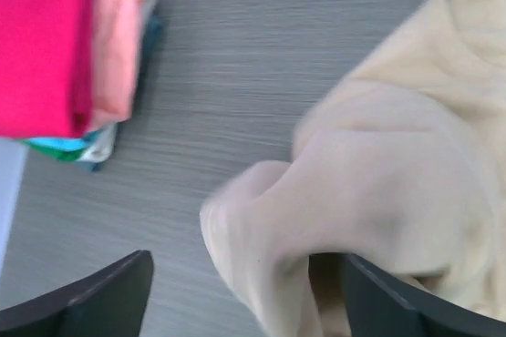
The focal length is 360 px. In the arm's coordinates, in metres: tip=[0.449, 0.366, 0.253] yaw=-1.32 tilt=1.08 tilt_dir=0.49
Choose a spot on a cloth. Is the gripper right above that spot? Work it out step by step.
Cloth: pixel (18, 91)
Spot straight below the gripper: (337, 268)
Gap right in the image: about -0.267 m
Gap up in the image: about 0.164 m
Image right, in the arm's axes = (cos(yaw), sin(yaw)) = (cos(-1.32), sin(-1.32)) = (0.248, -0.969)
Image up, in the arm's axes = (-sin(yaw), cos(yaw)) = (0.969, 0.248)
Move = gap right * image right + gap up * image up = -0.267 * (0.248, -0.969) + 0.164 * (0.969, 0.248) = (0.093, 0.299) m
Target = tip + move = (0.449, 0.366) + (0.093, 0.299) = (0.542, 0.665) m
Distance to move = sqrt(0.093^2 + 0.299^2) = 0.313 m
Lined up (within 0.02 m)? 0.313 >= 0.02, so no
